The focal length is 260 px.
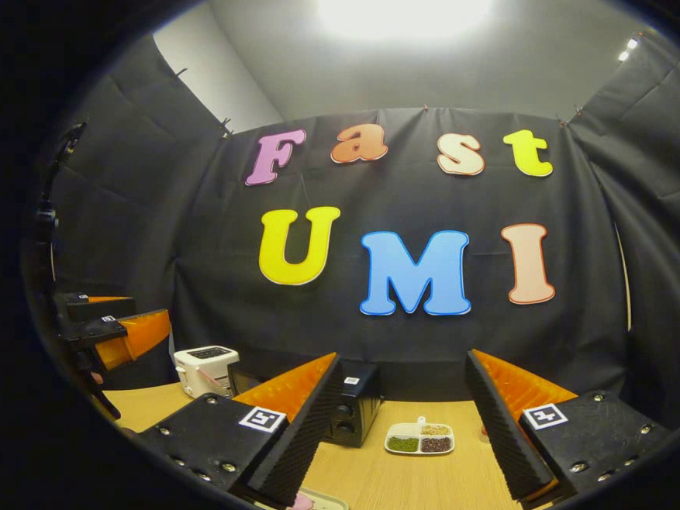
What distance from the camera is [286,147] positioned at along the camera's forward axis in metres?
1.059

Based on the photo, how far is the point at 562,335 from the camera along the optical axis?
50.0cm

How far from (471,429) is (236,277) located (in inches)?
37.34

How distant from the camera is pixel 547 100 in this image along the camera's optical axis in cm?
136.6

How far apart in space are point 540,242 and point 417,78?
228.6 centimetres

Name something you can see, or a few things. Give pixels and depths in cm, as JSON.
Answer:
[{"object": "oven", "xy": [357, 410], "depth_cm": 40.6}, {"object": "white toaster", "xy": [207, 366], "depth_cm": 56.8}]

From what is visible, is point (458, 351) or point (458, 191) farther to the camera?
point (458, 191)

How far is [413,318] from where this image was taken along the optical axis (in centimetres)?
68.1

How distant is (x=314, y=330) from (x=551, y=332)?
2.485 feet

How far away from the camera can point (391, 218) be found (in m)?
0.798

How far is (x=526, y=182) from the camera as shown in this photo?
690 millimetres

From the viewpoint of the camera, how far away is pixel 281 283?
843 millimetres

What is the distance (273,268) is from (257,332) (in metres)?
0.270

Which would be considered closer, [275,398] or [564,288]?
[275,398]

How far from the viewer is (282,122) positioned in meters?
1.159

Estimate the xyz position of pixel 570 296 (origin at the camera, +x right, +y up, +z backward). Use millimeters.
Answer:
(714, -161, -525)

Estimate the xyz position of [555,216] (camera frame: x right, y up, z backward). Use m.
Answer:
(0.738, 0.156, -0.615)
